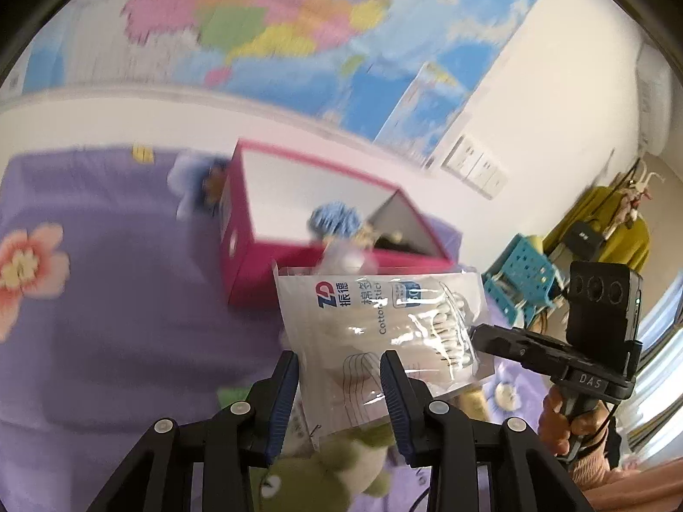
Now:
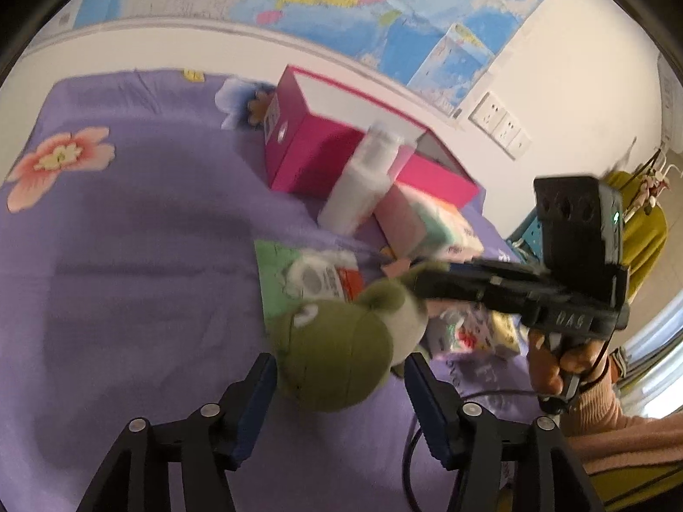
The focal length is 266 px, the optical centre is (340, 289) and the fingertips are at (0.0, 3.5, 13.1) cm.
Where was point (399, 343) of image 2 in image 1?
[357, 490]
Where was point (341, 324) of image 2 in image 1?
[303, 492]
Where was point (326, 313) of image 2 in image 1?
[289, 482]
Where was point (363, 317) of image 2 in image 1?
[322, 479]
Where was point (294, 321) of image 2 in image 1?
[262, 492]
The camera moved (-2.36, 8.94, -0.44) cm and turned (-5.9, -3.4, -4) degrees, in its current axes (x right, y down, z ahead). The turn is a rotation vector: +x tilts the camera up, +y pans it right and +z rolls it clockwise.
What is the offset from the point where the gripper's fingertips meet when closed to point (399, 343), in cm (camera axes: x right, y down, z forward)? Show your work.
Same point in image 1: (357, 490)
Lens distortion: too large to triangulate
Depth ~ 16.0 cm
Right of the camera ~ 3.7 cm
Down from the camera ~ 3.4 cm
From the fingertips = (right, down, depth) - fingertips = (3.7, 3.4, 16.0) - (0.0, 3.5, 13.1) = (3.7, -0.1, 2.9) cm
Is that point where the fingertips would close? no
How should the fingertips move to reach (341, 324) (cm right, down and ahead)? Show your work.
Same point in image 1: (303, 492)
Lens distortion: too large to triangulate
Depth ~ 13.6 cm
Right of the camera = (x - centre x) * depth / focal length = (341 - 340) * 13.6 / 266 = 0.1 cm
Down from the camera = (y - centre y) * depth / focal length = (324 - 289) * 13.6 / 266 = 1.8 cm
From the fingertips = (right, down, depth) - fingertips = (0.1, 1.8, 13.6) - (0.0, 3.5, 13.1) = (0.1, -1.7, 0.5) cm
Is that point where the fingertips would close? maybe
